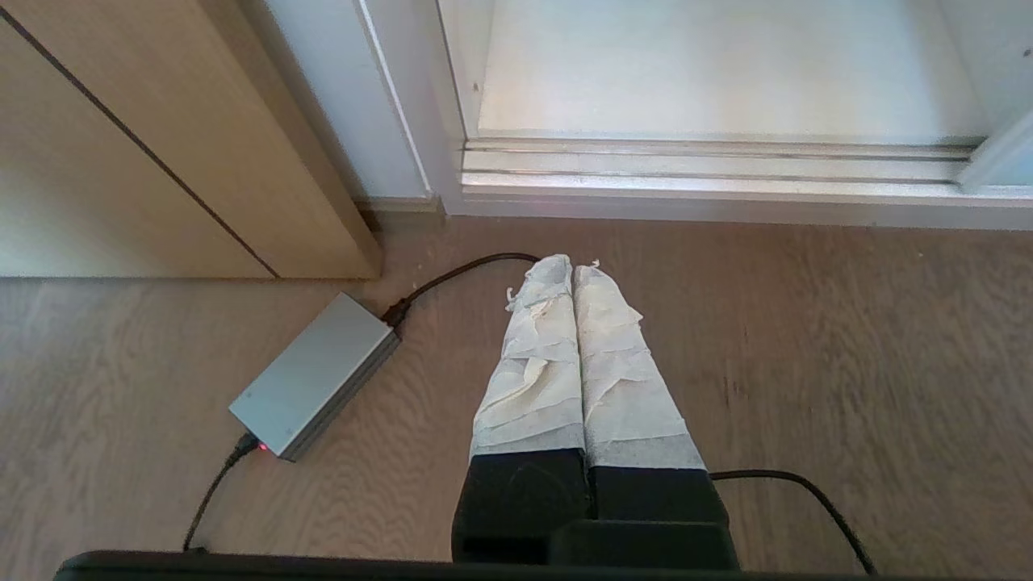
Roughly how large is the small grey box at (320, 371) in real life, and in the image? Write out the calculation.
True size ≈ 20.7 cm
Opposite edges: (258, 437), (373, 315)
Apparent size = √((373 − 258)² + (437 − 315)²) = 168 px
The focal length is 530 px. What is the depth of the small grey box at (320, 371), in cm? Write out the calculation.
Depth = focal length × true size ÷ apparent size = 530 × 20.7 ÷ 168 = 65.3 cm
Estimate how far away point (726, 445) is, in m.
0.688
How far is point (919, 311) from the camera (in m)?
0.755
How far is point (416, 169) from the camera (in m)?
0.728
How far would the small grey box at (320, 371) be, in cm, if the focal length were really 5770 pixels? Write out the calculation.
Depth = focal length × true size ÷ apparent size = 5770 × 20.7 ÷ 168 = 710.9 cm
